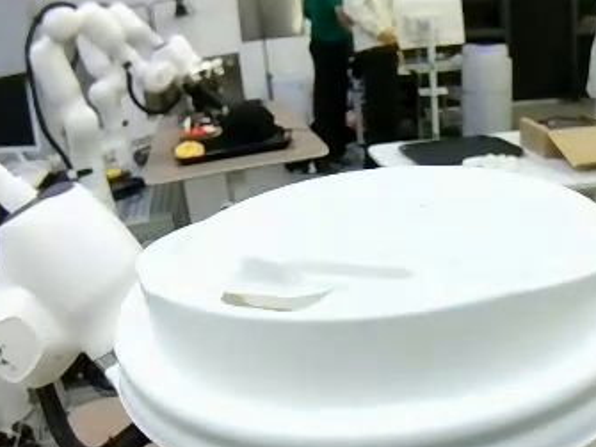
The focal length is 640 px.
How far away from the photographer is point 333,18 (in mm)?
4497

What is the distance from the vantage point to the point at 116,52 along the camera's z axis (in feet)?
7.173

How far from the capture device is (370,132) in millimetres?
4348

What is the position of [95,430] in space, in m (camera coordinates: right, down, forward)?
(-0.290, 0.279, 0.847)

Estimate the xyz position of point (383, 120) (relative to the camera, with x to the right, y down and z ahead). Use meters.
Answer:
(0.556, -0.692, 4.267)

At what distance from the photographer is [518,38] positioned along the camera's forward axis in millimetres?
6283

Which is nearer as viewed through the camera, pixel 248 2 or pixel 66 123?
pixel 66 123

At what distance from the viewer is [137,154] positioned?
2950 millimetres

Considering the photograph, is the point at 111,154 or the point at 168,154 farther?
the point at 111,154

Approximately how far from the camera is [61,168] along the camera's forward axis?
2802 mm

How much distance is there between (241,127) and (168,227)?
0.398 meters

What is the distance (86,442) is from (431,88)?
14.387ft

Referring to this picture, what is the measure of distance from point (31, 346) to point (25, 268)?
6.5cm

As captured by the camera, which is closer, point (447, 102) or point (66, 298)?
point (66, 298)

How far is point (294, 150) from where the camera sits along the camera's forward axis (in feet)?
6.766

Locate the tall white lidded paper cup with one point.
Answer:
[397, 390]

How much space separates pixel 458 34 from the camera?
15.697 ft

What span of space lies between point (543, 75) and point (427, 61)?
7.421ft
